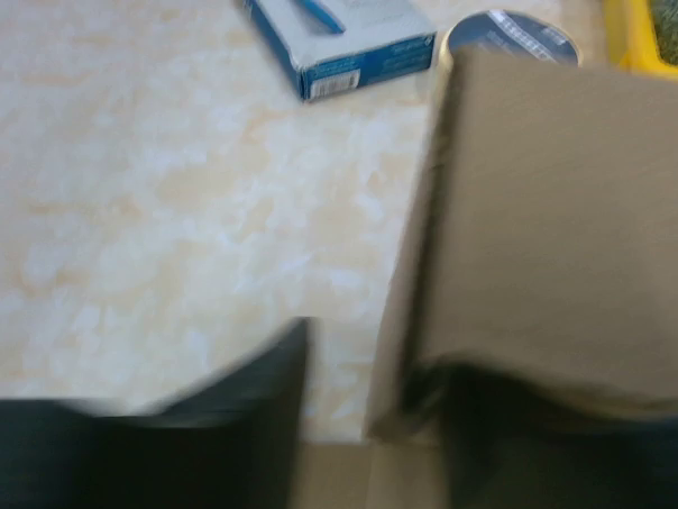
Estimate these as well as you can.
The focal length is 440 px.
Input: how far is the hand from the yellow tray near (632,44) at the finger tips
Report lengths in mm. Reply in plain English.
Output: Around 284 mm to the yellow tray near (632,44).
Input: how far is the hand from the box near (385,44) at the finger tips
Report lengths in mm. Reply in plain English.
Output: Around 255 mm to the box near (385,44).
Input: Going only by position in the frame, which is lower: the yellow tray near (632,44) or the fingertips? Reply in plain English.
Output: In the frame, the fingertips appear lower than the yellow tray near (632,44).
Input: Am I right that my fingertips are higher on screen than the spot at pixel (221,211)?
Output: No.
